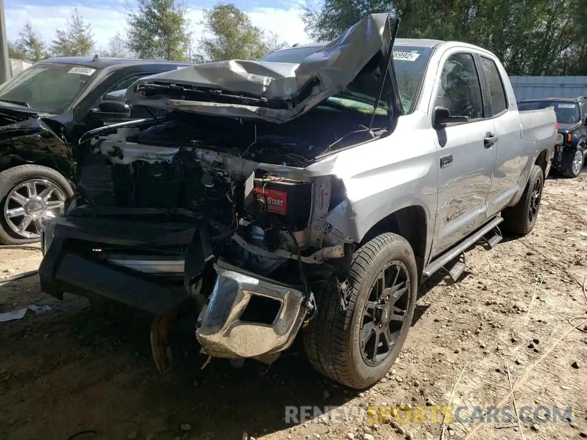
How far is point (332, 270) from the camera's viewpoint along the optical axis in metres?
2.25

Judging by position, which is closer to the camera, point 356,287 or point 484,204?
point 356,287

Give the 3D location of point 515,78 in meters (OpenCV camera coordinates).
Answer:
(8.54, -5.45, 17.95)

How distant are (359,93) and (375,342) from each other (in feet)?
4.92

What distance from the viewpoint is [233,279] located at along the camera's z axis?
2.01m

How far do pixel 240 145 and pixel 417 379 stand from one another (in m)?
1.79

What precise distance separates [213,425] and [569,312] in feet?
9.80

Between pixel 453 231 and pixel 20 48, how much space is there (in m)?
37.3

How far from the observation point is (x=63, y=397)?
2.55 m

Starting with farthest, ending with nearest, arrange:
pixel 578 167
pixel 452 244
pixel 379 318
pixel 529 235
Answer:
pixel 578 167, pixel 529 235, pixel 452 244, pixel 379 318

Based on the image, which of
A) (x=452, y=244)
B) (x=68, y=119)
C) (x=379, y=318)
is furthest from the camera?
(x=68, y=119)

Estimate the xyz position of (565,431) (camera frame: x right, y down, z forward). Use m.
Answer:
(1.44, 1.12, 2.47)

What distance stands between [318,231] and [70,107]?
397 cm

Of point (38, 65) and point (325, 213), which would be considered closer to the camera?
point (325, 213)

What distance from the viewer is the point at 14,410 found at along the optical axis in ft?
7.99

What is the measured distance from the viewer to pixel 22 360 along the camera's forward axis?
113 inches

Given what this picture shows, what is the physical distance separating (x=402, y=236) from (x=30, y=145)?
390cm

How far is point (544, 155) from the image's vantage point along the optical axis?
563 centimetres

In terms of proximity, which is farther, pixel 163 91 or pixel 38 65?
pixel 38 65

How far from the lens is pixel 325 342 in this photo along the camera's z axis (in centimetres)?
238

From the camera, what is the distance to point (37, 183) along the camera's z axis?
4836mm

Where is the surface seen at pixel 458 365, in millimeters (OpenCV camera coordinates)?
(1065, 938, 3002)

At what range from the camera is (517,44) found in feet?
68.1
